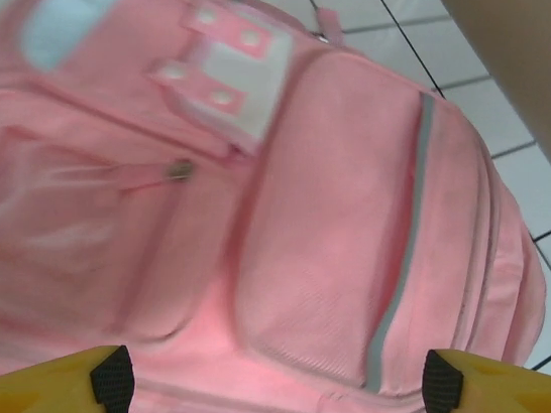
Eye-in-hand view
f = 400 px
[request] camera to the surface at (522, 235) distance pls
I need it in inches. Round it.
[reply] 12 inches
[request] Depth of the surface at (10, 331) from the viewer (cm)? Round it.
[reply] 18 centimeters
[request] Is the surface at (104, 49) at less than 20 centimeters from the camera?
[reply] nope
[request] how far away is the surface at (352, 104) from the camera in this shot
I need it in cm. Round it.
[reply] 28 centimeters
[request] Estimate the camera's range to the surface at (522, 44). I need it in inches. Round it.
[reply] 21 inches
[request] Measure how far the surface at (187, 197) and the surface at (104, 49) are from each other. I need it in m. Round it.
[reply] 0.11 meters
